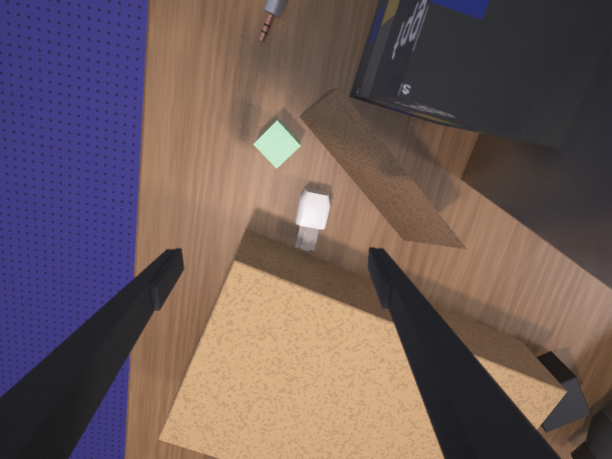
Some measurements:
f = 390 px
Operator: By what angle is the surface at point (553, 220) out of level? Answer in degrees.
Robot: 78 deg.
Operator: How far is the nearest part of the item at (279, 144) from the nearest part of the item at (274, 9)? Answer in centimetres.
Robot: 3.9 cm.
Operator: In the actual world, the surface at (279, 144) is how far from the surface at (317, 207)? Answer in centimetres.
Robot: 4.2 cm.
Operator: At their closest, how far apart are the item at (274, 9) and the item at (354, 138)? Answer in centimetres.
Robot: 4.0 cm.
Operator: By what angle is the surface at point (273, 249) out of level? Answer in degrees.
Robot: 90 deg.
